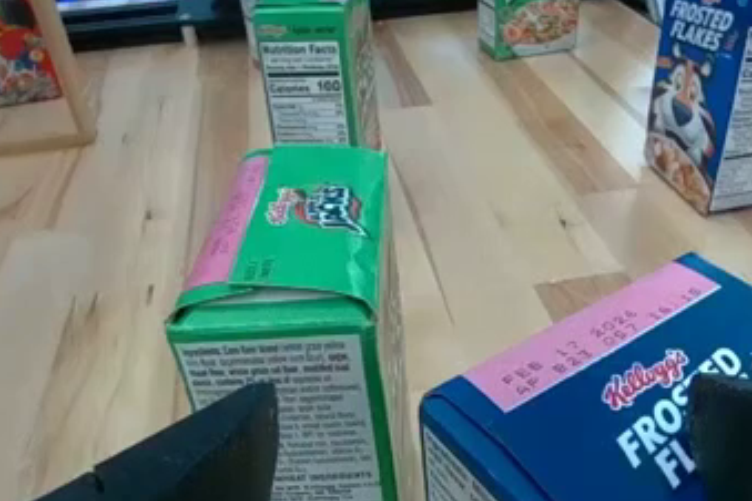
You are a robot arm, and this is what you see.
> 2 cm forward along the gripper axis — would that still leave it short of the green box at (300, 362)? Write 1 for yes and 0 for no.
1
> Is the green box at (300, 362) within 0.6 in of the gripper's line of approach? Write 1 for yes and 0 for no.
0
